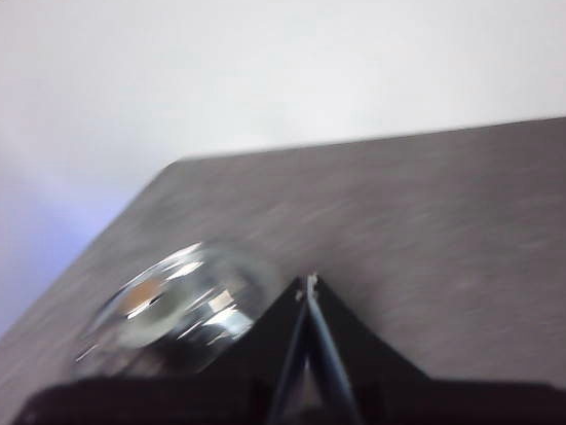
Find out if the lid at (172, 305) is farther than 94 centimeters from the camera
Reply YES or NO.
NO
